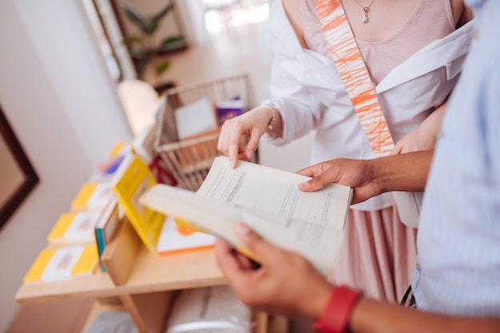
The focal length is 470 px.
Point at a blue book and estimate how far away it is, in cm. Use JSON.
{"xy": [107, 227], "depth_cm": 95.5}
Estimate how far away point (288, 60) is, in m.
0.852
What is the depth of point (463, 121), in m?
0.502
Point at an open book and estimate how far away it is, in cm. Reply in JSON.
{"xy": [261, 209], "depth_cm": 65.8}
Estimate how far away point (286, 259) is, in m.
0.542
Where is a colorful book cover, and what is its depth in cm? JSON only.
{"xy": [131, 195], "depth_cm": 98.3}
